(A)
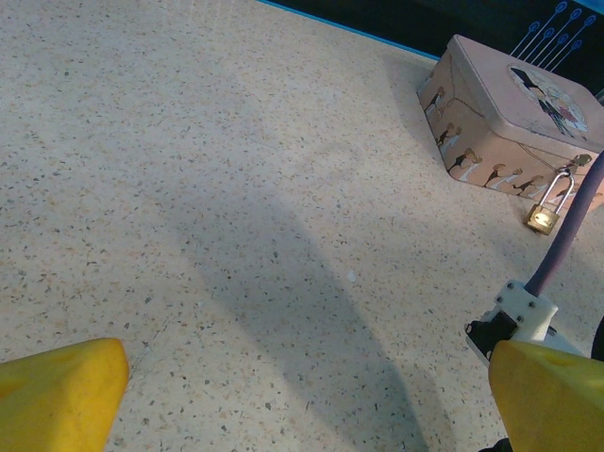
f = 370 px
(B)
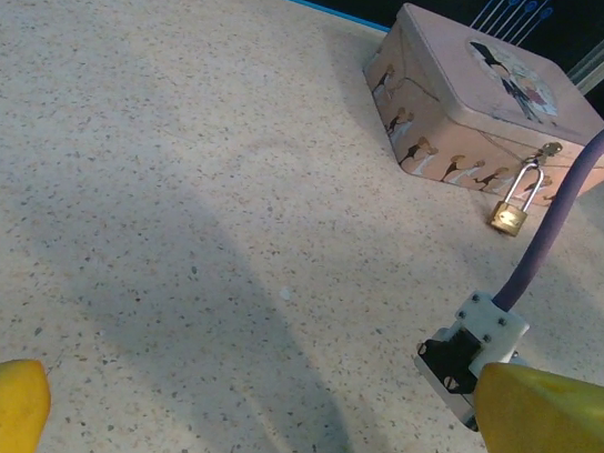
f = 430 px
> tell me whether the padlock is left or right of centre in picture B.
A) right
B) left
A)
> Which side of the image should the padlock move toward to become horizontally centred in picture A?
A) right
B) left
B)
